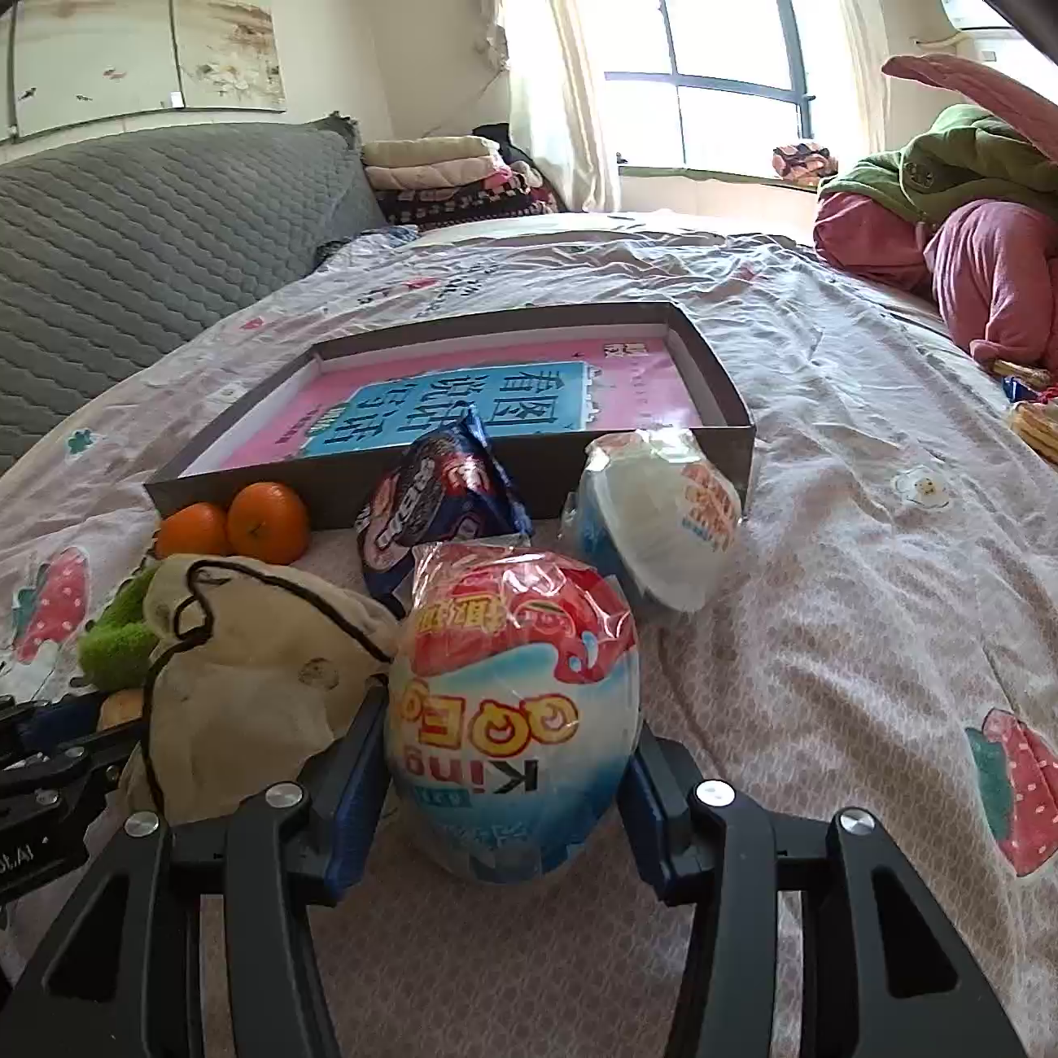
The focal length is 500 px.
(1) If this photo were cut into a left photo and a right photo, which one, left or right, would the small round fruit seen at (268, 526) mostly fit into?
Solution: Left
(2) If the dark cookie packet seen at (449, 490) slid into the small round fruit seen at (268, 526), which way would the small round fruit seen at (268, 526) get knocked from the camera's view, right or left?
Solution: Left
